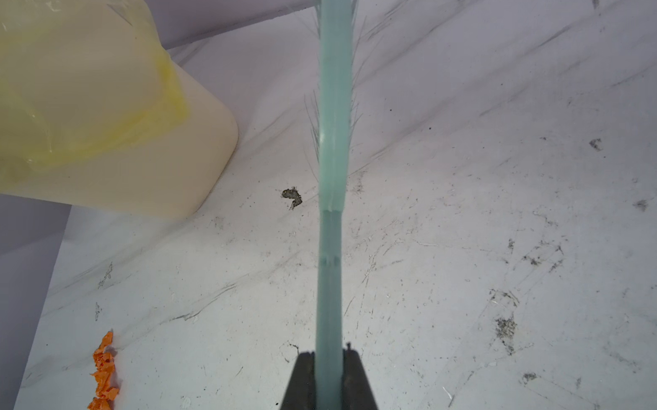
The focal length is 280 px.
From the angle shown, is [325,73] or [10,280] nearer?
[325,73]

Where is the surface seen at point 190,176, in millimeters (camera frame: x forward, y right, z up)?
(371, -183, 35)

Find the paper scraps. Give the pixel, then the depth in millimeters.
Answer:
(103,379), 402 millimeters

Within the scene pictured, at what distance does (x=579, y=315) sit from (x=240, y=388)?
34.1 centimetres

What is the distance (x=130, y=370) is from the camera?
0.406 meters

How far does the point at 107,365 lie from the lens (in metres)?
0.414

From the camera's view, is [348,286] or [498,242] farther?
[348,286]

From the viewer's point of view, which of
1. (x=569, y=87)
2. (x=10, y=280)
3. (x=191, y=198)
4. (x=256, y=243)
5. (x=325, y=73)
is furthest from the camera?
(x=10, y=280)

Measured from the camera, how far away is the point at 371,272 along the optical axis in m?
0.300

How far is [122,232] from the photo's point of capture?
48.2 centimetres

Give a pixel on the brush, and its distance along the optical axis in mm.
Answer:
(332,136), 90 mm

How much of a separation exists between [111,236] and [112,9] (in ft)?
1.270

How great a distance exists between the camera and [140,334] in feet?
1.355

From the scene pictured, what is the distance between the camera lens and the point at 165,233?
0.438 m

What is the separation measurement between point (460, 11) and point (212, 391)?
1.684 ft

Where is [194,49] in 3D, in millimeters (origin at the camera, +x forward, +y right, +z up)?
(515, -246, 268)

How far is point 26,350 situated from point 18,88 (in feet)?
2.044

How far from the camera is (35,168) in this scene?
0.238 meters

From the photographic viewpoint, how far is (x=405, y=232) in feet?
0.968

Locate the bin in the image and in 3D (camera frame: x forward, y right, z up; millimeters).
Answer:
(80, 136), at (243, -216, 56)
